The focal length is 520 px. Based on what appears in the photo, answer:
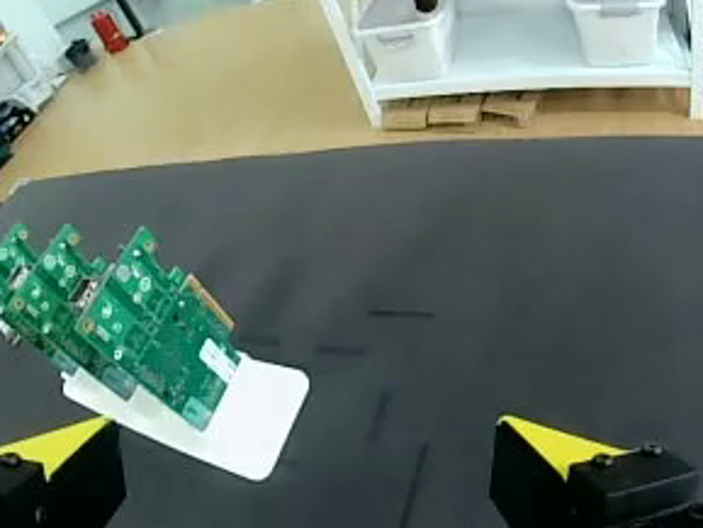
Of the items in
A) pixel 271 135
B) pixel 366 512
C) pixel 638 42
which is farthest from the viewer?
pixel 271 135

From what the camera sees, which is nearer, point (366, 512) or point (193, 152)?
point (366, 512)

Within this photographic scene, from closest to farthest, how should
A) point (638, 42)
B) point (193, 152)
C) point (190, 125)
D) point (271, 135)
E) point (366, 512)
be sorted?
point (366, 512) → point (638, 42) → point (271, 135) → point (193, 152) → point (190, 125)

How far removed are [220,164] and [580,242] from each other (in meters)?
0.39

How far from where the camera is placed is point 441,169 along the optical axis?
42.5cm

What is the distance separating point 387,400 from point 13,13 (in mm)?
5425

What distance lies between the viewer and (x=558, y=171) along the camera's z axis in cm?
37.8

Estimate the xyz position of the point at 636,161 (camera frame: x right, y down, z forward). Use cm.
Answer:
(22.5, -7.8, 35.5)

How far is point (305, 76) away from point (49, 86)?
3.22 metres

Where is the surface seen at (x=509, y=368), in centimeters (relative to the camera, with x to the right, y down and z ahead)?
(9.5, 6.3, 29.3)

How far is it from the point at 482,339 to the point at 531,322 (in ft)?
0.11

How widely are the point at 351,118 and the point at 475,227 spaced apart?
5.382 feet

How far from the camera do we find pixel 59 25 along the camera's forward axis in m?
4.29

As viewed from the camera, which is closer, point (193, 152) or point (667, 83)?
point (667, 83)

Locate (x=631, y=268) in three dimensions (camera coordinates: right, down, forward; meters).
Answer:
(0.184, 0.005, 0.302)

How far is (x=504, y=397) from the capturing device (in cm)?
28.2

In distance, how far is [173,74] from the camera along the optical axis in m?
3.00

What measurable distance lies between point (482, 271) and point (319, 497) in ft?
0.60

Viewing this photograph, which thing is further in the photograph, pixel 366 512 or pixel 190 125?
pixel 190 125

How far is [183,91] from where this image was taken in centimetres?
271.6

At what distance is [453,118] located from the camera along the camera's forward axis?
1659 mm

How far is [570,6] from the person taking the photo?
1230 millimetres

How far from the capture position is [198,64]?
294.2 centimetres
